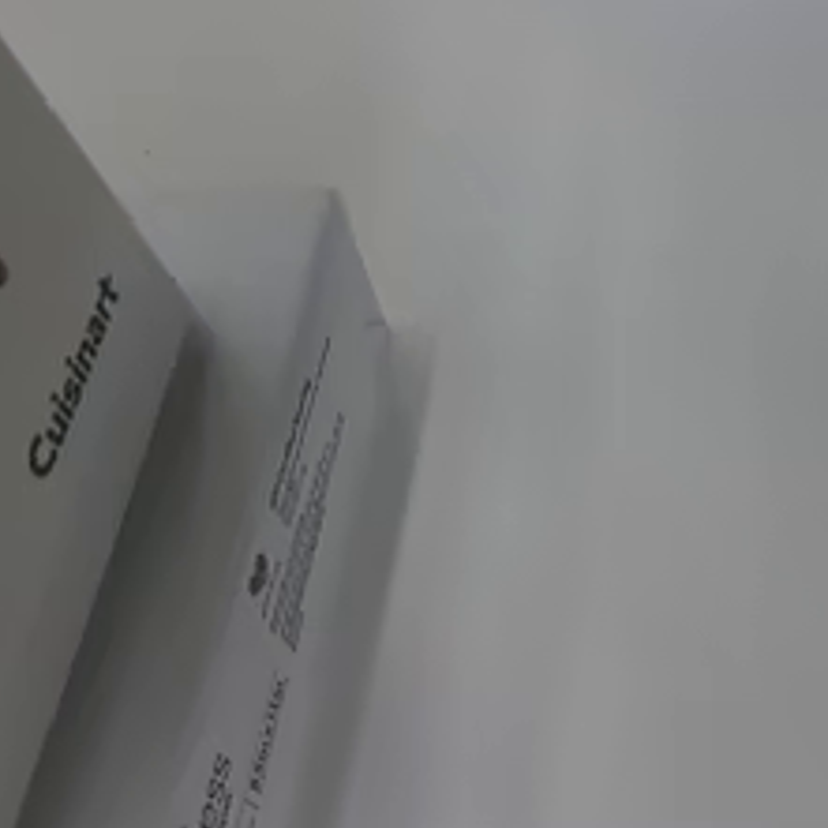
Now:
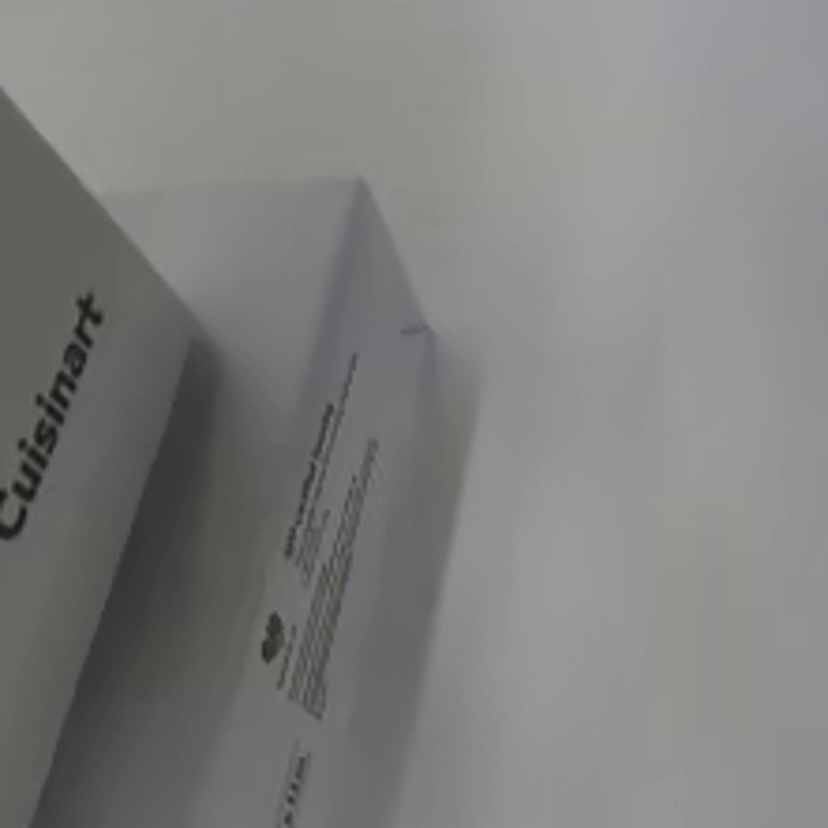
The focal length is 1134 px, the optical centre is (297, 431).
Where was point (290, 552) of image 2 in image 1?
[274, 504]
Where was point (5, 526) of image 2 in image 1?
[39, 465]
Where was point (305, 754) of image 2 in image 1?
[282, 679]
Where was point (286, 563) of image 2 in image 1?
[271, 513]
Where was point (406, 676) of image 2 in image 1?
[367, 621]
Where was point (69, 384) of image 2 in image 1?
[91, 350]
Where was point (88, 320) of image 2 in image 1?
[106, 297]
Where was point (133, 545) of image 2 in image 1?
[137, 494]
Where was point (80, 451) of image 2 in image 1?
[98, 408]
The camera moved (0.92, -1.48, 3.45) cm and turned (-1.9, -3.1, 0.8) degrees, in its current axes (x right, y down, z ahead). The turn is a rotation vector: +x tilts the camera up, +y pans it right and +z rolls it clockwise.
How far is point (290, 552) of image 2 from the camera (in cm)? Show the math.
Match in image 1: (274, 504)
Lens distortion: small
Without the rotation = (274, 504) rotated by (1.9, 3.1, -0.8) degrees = (336, 466)
Disparity in y = 466 - 552 = -86 px
Pixels from centre = 466 - 431 = 35 px
Depth = (focal length * move down - pixels from centre * move ahead) / disparity = (1134 * (-1.48) - 35 * 3.45) / (-86) = (-1678.32 - 120.75) / (-86) = -1799.07 / (-86) = 20.9 cm
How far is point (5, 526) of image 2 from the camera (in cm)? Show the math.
Match in image 1: (39, 465)
Lens distortion: small
Without the rotation = (39, 465) rotated by (1.9, 3.1, -0.8) degrees = (103, 430)
Disparity in x = 103 - 5 = 98 px
Pixels from centre = 103 - 297 = -194 px
Depth = (focal length * move right - pixels from centre * move ahead) / disparity = (1134 * 0.92 - (-194) * 3.45) / 98 = (1043.28 - (-669.3)) / 98 = 1712.58 / 98 = 17.5 cm
